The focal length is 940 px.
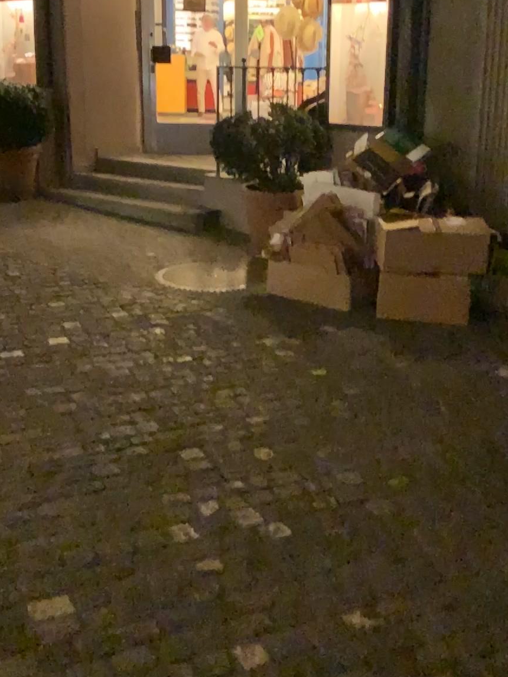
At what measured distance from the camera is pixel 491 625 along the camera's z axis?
2.48 meters

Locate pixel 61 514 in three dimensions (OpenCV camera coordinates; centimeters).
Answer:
(-60, 54, 297)

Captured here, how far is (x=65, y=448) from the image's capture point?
344cm

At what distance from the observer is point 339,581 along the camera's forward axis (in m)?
2.66

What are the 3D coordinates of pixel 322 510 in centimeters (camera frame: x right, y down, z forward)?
(22, 55, 307)

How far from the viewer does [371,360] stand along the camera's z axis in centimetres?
459

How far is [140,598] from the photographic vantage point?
255 centimetres

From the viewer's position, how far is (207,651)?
2.33 metres

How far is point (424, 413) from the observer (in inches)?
155

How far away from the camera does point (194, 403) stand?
3906 mm

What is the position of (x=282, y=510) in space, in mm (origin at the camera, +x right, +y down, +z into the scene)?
(94, 551, 3059)

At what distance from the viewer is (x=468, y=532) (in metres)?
2.98
